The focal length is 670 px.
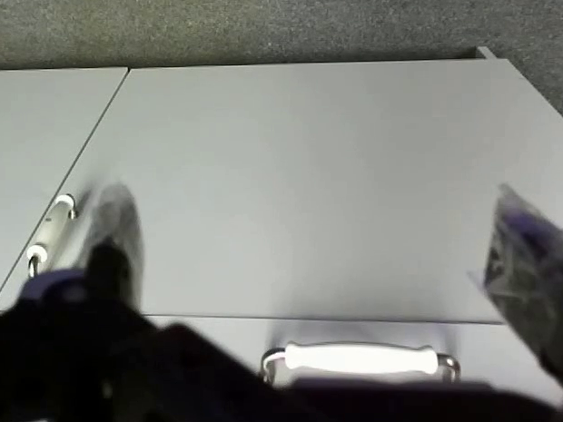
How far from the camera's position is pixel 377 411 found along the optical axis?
0.096 meters

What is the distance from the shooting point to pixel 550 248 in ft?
0.490

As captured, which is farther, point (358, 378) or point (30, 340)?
point (358, 378)

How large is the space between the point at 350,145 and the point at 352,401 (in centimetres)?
70.1

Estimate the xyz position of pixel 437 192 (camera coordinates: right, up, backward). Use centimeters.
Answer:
(15.4, 2.0, -70.7)

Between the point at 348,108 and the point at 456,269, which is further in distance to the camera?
the point at 348,108

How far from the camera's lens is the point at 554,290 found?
0.473ft

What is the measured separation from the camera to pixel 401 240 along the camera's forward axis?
63.5 centimetres

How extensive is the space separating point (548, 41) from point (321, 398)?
1070 millimetres

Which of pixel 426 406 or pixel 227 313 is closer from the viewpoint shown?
pixel 426 406

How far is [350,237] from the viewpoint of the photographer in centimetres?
63.6

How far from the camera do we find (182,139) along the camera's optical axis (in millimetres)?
802

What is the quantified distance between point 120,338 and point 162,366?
0.47 inches

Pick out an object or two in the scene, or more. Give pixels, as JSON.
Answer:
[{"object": "door handle", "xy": [50, 232]}, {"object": "white drawer handle", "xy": [361, 358]}]

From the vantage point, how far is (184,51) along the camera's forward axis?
1037 millimetres

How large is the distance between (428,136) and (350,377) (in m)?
0.402

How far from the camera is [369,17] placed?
1.025m

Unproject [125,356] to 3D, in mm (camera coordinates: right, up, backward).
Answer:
(-22, -20, -91)
